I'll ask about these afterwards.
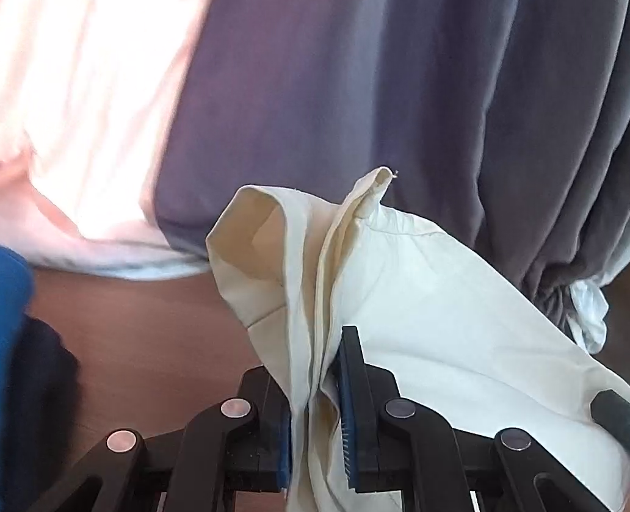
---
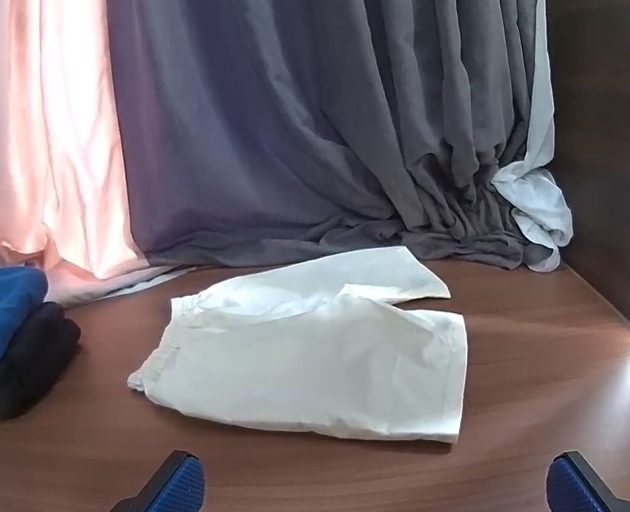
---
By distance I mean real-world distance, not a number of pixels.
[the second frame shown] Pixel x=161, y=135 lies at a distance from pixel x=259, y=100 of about 7.1 inches.
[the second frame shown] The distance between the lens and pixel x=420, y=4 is 21.4 inches.
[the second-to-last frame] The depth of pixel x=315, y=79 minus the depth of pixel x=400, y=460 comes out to 11.4 inches.
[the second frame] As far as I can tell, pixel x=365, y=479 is 12.6 inches from the camera.
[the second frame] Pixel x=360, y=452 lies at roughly 13.8 inches from the camera.
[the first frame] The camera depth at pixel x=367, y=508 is 3.9 inches.
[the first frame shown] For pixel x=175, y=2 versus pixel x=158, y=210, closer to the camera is pixel x=175, y=2.
